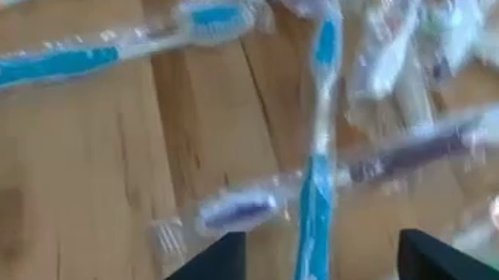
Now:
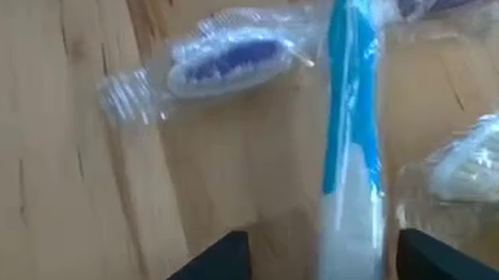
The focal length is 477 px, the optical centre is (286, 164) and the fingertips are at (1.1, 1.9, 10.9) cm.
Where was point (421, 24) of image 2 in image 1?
[365, 189]
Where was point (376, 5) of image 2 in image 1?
[332, 177]
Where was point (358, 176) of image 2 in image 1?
out of view
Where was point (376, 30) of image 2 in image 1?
[332, 194]
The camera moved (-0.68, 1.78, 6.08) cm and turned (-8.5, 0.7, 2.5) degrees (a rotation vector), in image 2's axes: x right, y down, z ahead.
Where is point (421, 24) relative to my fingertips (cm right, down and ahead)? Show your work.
Match in image 1: (365, 189)
Lens distortion: small
Without the rotation = (365, 189) rotated by (8.5, -0.7, -2.5) degrees = (359, 115)
Disparity in y = 115 − 24 = 91 px
Pixels from centre = 115 − 164 = -49 px
Depth = (focal length × move down − pixels from centre × move ahead) ÷ disparity = (477 × 1.78 − (-49) × 6.08) ÷ 91 = (849.06 − (-297.92)) ÷ 91 = 1146.98 ÷ 91 = 12.6 cm
Right of the camera = (x − centre x) × depth ÷ focal length = (421 − 286) × 12.6 ÷ 477 = 3.6 cm
Down from the camera = (y − centre y) × depth ÷ focal length = (24 − 164) × 12.6 ÷ 477 = -3.7 cm
From the fingertips = (right, down, depth) − fingertips = (3.6, -3.7, 12.6) − (1.1, 1.9, 10.9) = (2.5, -5.6, 1.7) cm
Between the fingers? no
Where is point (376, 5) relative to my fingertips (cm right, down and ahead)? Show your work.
Match in image 1: (332, 177)
Lens distortion: small
Without the rotation = (332, 177) rotated by (8.5, -0.7, -2.5) degrees = (325, 104)
Disparity in y = 104 − 5 = 99 px
Pixels from centre = 104 − 164 = -60 px
Depth = (focal length × move down − pixels from centre × move ahead) ÷ disparity = (477 × 1.78 − (-60) × 6.08) ÷ 99 = (849.06 − (-364.8)) ÷ 99 = 1213.86 ÷ 99 = 12.3 cm
Right of the camera = (x − centre x) × depth ÷ focal length = (376 − 286) × 12.3 ÷ 477 = 2.3 cm
Down from the camera = (y − centre y) × depth ÷ focal length = (5 − 164) × 12.3 ÷ 477 = -4.1 cm
From the fingertips = (right, down, depth) − fingertips = (2.3, -4.1, 12.3) − (1.1, 1.9, 10.9) = (1.2, -6.0, 1.4) cm
Between the fingers? no
